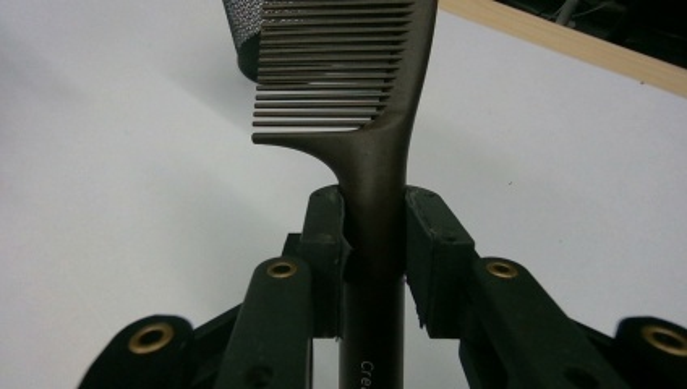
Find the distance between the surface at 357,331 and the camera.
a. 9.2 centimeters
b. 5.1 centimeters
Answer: a. 9.2 centimeters
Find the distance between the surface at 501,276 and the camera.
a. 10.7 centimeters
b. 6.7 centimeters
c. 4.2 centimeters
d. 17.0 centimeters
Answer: b. 6.7 centimeters
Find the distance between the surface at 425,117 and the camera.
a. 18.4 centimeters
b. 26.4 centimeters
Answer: b. 26.4 centimeters
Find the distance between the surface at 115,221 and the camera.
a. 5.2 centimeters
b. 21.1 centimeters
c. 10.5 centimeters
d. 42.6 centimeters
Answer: b. 21.1 centimeters
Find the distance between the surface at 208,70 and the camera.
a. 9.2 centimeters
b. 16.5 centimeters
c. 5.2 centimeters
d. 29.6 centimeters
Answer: d. 29.6 centimeters
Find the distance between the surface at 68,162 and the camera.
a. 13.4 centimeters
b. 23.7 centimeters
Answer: b. 23.7 centimeters
